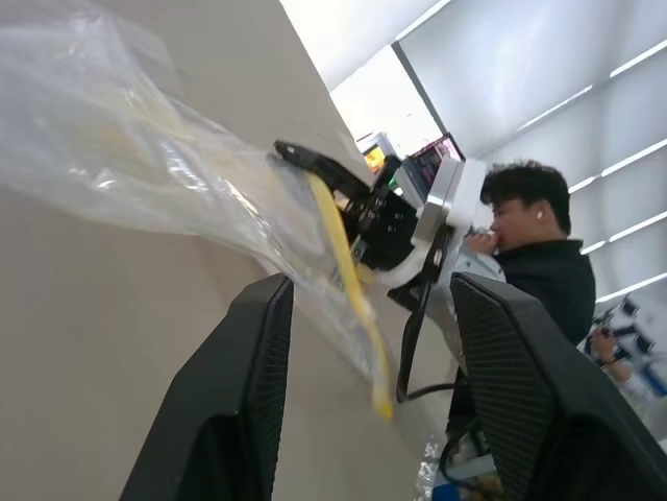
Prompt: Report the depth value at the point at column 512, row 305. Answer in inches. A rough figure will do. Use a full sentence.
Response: The point at column 512, row 305 lies at roughly 3 in from the camera.

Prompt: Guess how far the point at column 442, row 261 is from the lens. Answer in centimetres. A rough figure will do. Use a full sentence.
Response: From the viewpoint of this photo, the point at column 442, row 261 is 25 cm away.

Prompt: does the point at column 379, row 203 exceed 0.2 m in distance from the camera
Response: Yes.

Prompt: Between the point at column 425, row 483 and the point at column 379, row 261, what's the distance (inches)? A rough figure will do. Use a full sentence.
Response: The vector from the point at column 425, row 483 to the point at column 379, row 261 has a length of 7 in.

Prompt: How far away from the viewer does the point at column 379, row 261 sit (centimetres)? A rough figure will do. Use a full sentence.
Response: The depth of the point at column 379, row 261 is 29 cm.

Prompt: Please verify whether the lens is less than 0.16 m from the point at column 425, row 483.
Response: No.

